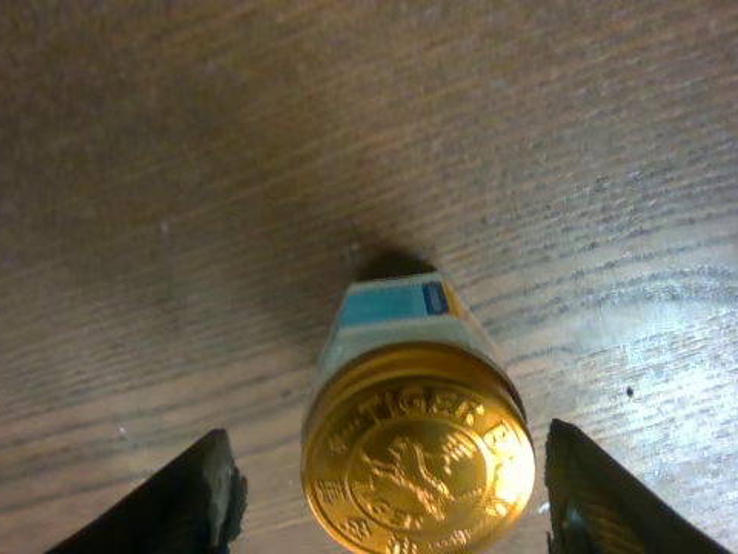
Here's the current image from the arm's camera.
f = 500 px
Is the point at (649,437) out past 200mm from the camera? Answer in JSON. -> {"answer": false}
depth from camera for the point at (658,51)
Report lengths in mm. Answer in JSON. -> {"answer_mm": 108}
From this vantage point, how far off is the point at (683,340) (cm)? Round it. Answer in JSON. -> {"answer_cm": 13}
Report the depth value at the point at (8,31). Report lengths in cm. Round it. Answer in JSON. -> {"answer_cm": 11}
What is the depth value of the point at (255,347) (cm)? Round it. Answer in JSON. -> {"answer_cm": 13}
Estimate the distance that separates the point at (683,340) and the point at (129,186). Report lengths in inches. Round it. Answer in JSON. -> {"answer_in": 6}
